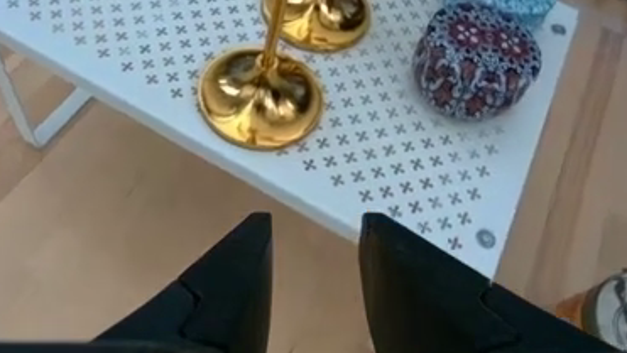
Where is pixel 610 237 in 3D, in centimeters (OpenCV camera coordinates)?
(25.0, 5.1, 49.0)

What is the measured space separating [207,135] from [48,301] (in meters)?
0.19

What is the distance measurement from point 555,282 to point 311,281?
197 millimetres

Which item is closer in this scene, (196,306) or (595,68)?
(196,306)

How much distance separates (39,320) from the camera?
35.8 centimetres

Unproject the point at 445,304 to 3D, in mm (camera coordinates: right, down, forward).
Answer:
(16, 16, 71)

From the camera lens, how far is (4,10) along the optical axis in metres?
0.29

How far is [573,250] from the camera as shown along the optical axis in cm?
47.6

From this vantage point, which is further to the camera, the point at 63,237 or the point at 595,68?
the point at 595,68

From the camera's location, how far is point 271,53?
26.3 centimetres

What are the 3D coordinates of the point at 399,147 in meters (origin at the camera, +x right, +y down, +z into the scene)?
(0.045, -0.016, 0.299)

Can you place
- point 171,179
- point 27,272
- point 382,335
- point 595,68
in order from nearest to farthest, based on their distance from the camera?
point 382,335, point 27,272, point 171,179, point 595,68

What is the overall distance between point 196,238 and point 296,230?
7.8 cm

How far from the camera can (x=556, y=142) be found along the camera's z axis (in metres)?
0.53

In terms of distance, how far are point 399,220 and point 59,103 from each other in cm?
31.2

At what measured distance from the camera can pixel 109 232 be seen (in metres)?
0.40

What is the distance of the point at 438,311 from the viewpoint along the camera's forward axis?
7.1 cm

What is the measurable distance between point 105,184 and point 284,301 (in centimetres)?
16.4

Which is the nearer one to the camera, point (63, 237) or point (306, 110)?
point (306, 110)

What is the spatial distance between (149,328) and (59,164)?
39.8 centimetres

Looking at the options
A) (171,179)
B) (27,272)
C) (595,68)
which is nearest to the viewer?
(27,272)

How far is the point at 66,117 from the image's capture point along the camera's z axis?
16.96 inches

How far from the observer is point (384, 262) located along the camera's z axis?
91mm
